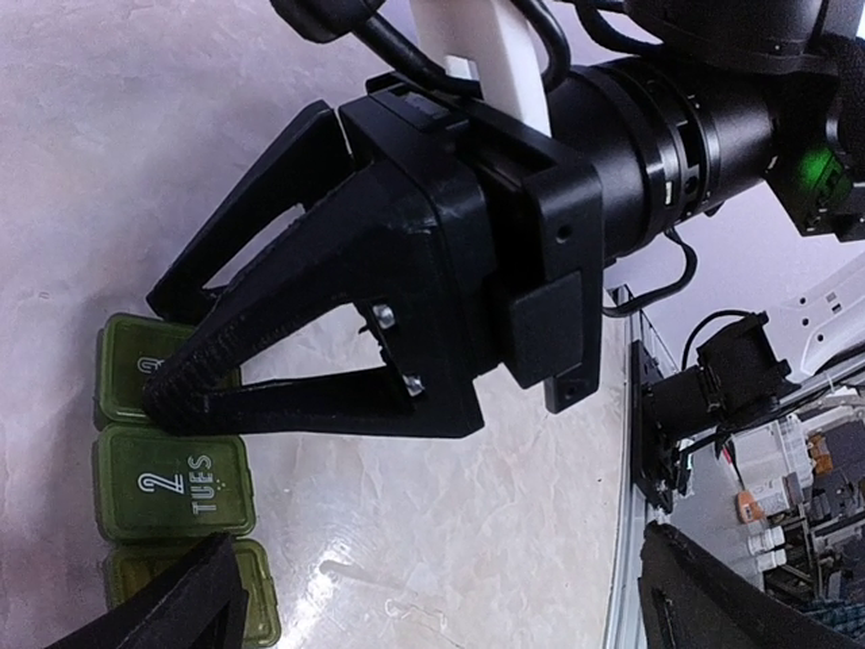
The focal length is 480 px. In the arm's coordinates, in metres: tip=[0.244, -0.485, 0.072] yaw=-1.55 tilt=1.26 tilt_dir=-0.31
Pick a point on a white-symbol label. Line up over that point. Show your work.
White-symbol label: pixel (149, 480)
Going straight down, the gripper lands at: (291, 581)
Error right in the image ~ -0.055 m
Error up in the image ~ 0.012 m
Image right, in the arm's axes = (cos(yaw), sin(yaw)) = (cos(-1.55), sin(-1.55)) = (0.021, -1.000)
Image up, in the arm's axes = (-sin(yaw), cos(yaw)) = (1.000, 0.021)
Move = error right * image right + error up * image up = -0.055 * (0.021, -1.000) + 0.012 * (1.000, 0.021) = (0.011, 0.055) m
New position = tip + move = (0.244, -0.485) + (0.011, 0.055) = (0.255, -0.430) m
Length of the move = sqrt(0.011**2 + 0.055**2) = 0.056 m
Lined up before the move (within 0.02 m)? 0.056 >= 0.02, so no
